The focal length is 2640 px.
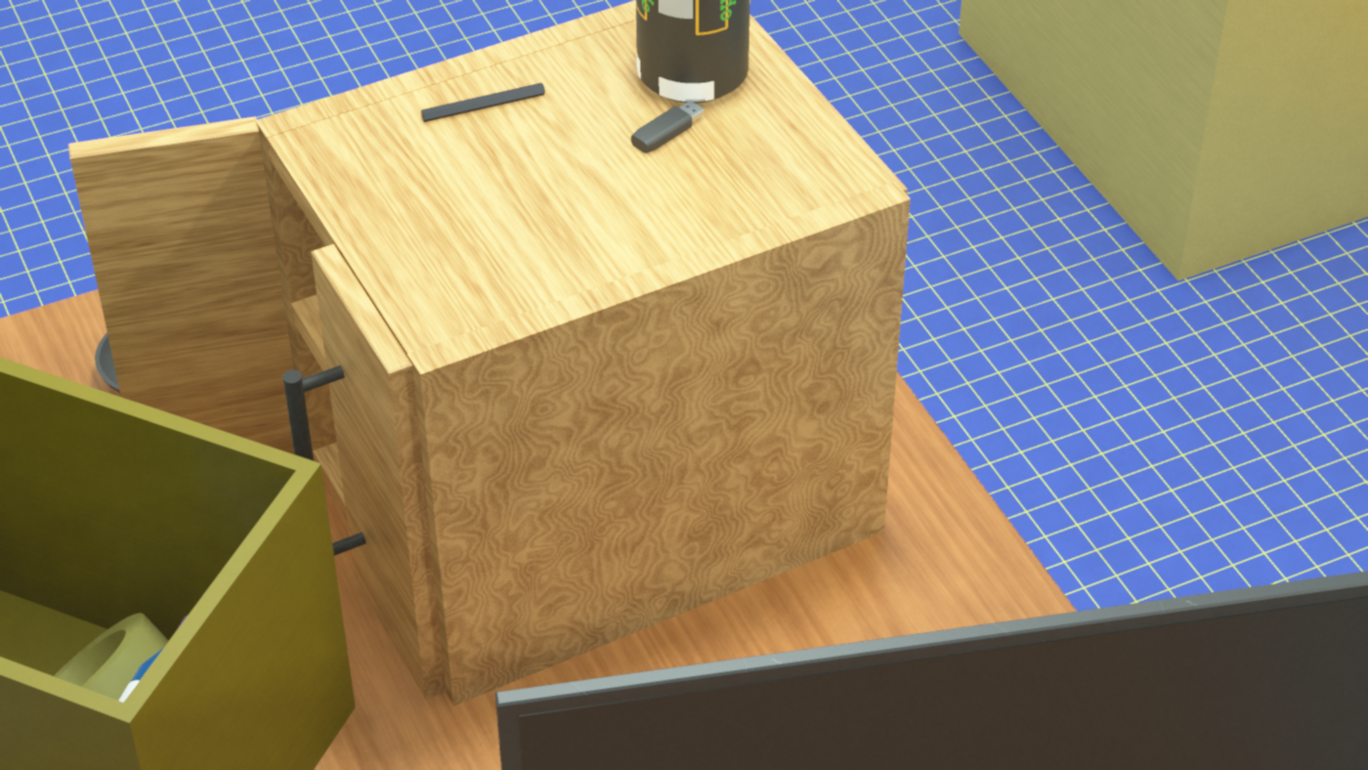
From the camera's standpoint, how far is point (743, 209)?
1.533m

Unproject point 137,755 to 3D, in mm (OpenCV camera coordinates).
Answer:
(-285, 193, 1375)

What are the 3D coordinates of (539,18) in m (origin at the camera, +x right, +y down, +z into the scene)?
(-0.195, -0.496, 3.572)

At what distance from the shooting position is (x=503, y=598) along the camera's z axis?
1596 millimetres

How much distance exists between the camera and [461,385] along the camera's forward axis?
1458 mm

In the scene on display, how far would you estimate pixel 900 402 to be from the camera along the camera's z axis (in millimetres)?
1829

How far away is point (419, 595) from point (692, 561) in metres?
0.187

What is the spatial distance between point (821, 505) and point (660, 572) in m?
0.116

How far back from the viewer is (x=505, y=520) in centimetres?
155.0

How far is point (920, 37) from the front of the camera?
3.541m

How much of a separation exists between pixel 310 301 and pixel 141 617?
0.751 ft

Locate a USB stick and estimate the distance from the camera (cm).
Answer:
[665,127], 157.1 cm

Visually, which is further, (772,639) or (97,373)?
(97,373)

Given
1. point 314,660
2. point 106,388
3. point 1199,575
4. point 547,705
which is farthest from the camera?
point 1199,575

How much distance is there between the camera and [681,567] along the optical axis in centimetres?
166.1

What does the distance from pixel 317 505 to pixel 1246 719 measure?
1.799ft

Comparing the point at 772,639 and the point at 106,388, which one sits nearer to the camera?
the point at 772,639

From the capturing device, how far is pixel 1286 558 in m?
2.882
